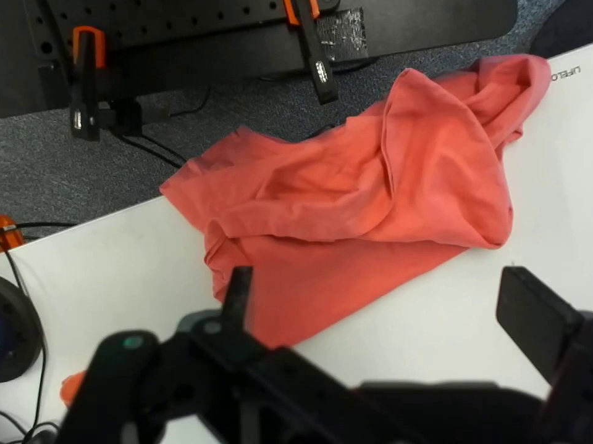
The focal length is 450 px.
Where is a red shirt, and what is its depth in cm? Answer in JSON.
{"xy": [322, 198], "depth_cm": 46.3}
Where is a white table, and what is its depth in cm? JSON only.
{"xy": [575, 185], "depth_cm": 49.0}
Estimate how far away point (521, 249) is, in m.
0.512
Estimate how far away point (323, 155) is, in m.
0.461
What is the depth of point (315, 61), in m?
0.426
